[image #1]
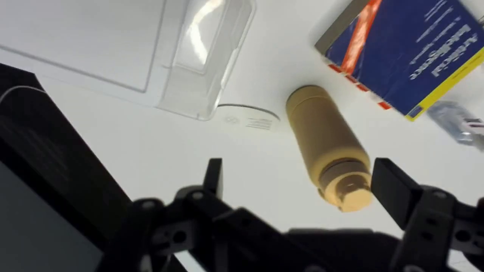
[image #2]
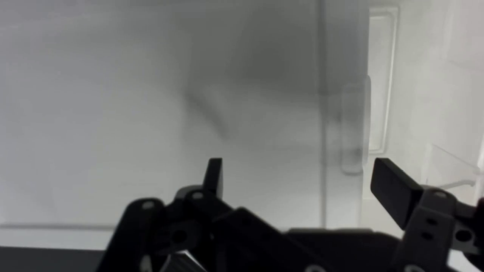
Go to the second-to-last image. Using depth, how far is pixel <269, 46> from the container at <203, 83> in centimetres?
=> 13.6 centimetres
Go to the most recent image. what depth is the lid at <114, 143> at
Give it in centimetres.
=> 21.2 centimetres
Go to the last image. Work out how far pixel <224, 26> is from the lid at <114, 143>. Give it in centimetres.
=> 12.1 centimetres
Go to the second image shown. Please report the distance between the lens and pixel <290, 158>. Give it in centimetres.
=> 20.0 centimetres
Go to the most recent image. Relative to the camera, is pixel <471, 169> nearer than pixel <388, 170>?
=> no
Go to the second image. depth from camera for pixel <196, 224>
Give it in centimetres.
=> 11.2 centimetres
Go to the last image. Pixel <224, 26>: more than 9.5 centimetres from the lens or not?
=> yes
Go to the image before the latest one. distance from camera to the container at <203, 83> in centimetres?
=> 51.7 centimetres
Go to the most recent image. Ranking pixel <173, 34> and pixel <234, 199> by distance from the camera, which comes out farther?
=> pixel <234, 199>
